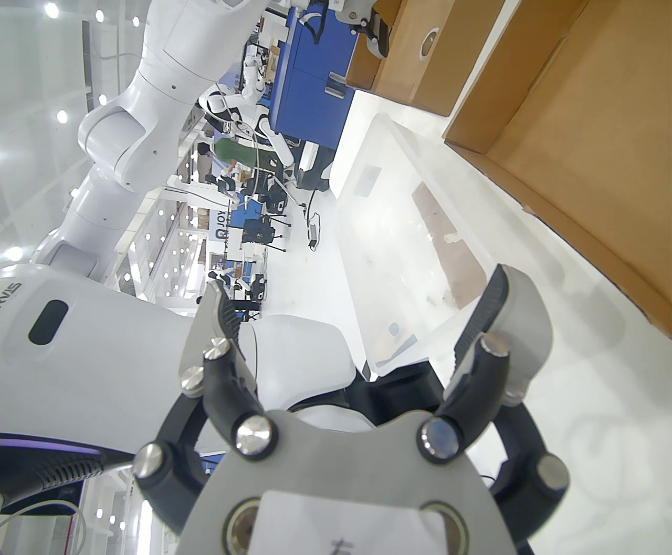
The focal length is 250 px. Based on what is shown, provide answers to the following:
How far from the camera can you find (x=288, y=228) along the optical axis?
3882mm

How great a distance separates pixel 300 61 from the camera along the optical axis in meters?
1.17

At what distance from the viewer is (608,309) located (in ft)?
0.62

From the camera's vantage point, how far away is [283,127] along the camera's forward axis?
50.62 inches

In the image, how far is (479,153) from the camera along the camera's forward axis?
287 mm

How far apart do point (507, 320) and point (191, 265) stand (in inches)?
240.94

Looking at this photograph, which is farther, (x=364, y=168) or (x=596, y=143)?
(x=364, y=168)

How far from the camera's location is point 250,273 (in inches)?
167.54

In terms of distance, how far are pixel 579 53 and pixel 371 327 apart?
34.3 cm

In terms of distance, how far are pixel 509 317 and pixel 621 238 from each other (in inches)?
7.59

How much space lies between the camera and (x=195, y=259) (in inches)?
206.90

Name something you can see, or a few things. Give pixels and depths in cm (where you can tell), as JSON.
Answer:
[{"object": "white wall panel", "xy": [221, 232]}, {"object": "white paper label", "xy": [341, 518], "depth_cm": 4.5}, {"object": "grey metal mounting plate", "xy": [336, 463], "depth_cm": 5.3}]

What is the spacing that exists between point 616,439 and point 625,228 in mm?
160

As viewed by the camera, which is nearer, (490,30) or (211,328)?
(211,328)

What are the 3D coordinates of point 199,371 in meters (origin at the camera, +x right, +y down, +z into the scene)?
(-0.047, 0.034, 0.077)

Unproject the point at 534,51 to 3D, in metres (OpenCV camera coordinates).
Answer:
(0.177, -0.203, 0.224)

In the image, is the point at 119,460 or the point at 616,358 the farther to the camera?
the point at 119,460

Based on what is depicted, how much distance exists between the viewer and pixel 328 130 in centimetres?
137.1
